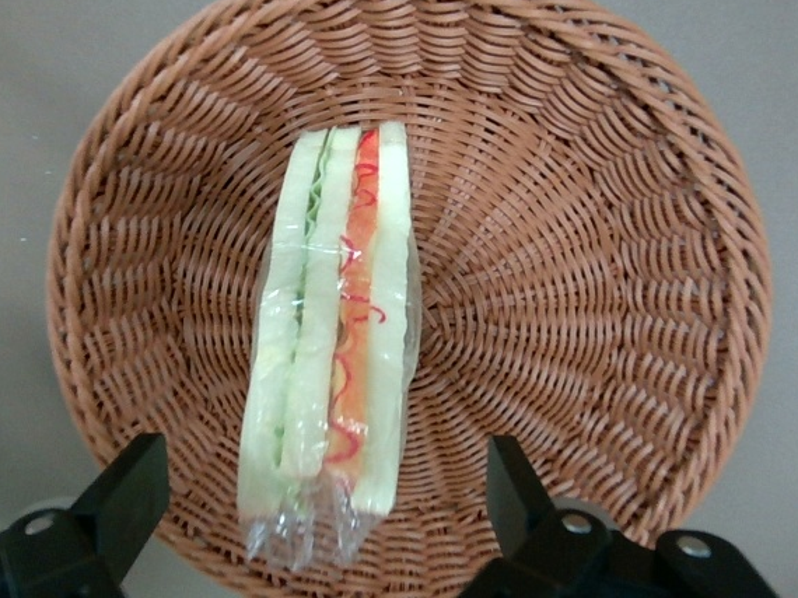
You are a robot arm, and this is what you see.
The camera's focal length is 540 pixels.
**How far off are the gripper fingertips from the basket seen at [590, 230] in cm? A rough figure will do.**
Approximately 16 centimeters.

